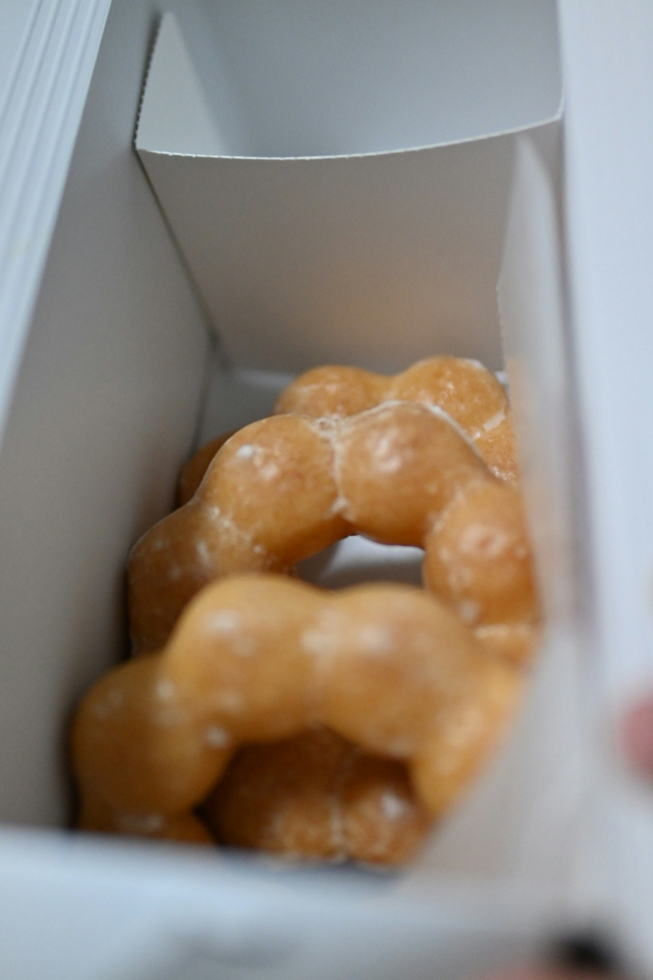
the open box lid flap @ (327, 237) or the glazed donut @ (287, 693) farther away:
open box lid flap
